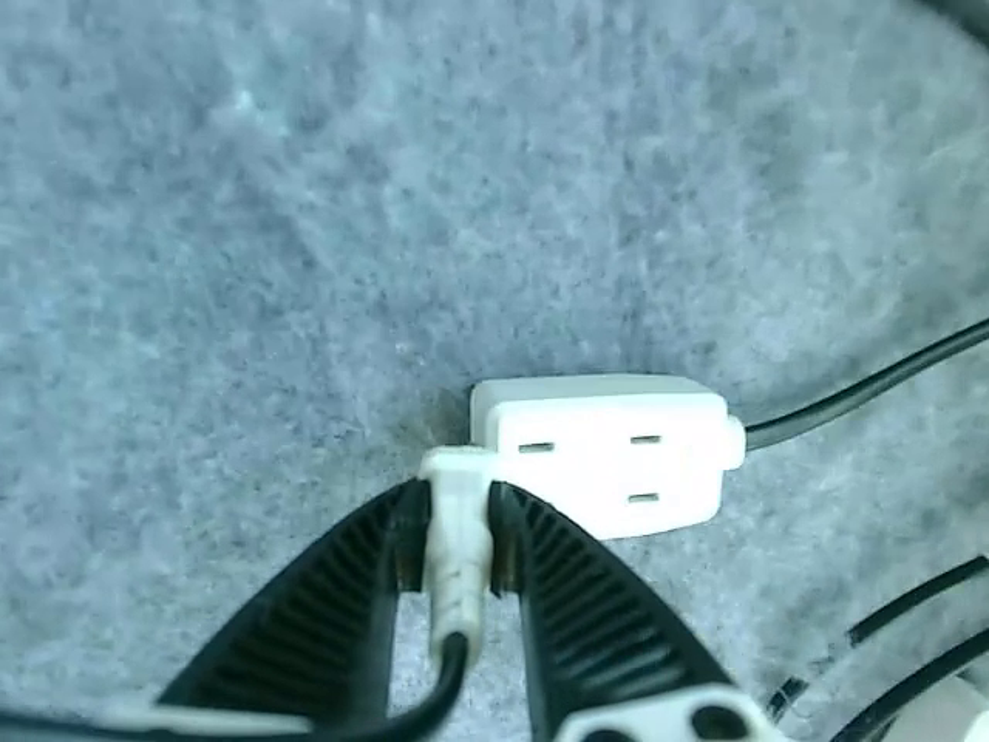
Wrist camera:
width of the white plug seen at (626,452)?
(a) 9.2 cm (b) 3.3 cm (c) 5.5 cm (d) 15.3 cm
b
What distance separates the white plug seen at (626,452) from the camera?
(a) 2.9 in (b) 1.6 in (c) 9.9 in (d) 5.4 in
d
